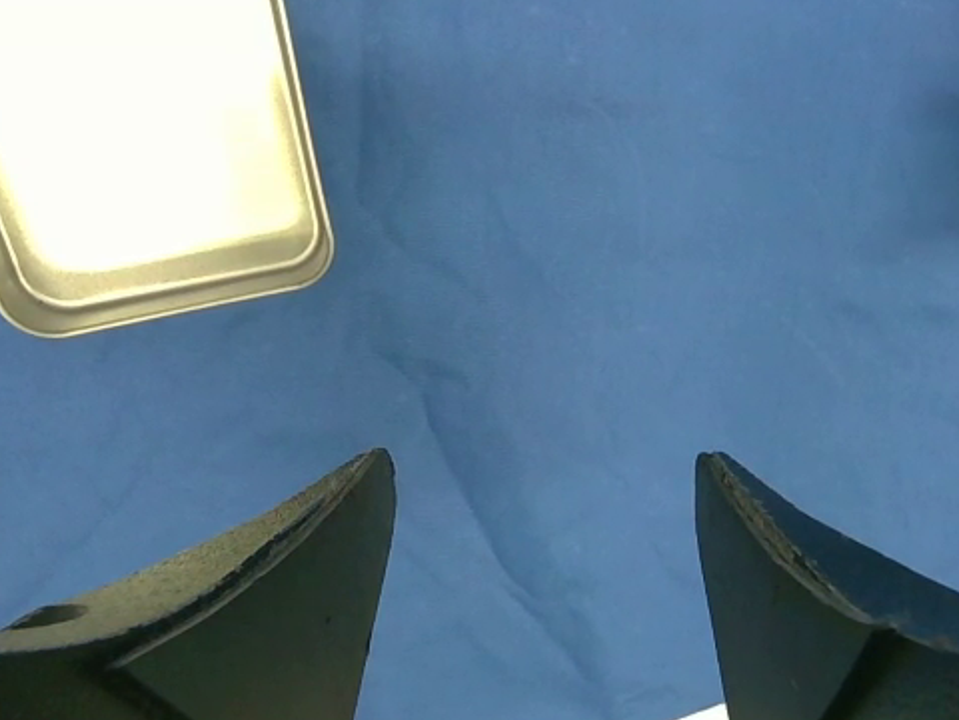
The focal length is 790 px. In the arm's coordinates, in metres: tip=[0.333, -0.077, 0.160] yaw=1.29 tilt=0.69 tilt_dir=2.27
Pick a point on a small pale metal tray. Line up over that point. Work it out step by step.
Small pale metal tray: at (126, 157)
Where the gripper would land: (393, 304)
Offset right in the picture ~ -0.074 m
Offset up in the picture ~ 0.051 m
Picture right, in the arm's axes = (cos(yaw), sin(yaw)) = (cos(1.29), sin(1.29)) = (0.277, 0.961)
Picture up, in the arm's axes = (-sin(yaw), cos(yaw)) = (-0.961, 0.277)
Move = offset right * picture right + offset up * picture up = -0.074 * (0.277, 0.961) + 0.051 * (-0.961, 0.277) = (-0.070, -0.057) m
Target = tip + move = (0.333, -0.077) + (-0.070, -0.057) = (0.263, -0.134) m
Length of the move = sqrt((-0.070)**2 + (-0.057)**2) = 0.090 m
Already lined up (within 0.02 m)? 0.090 >= 0.02, so no
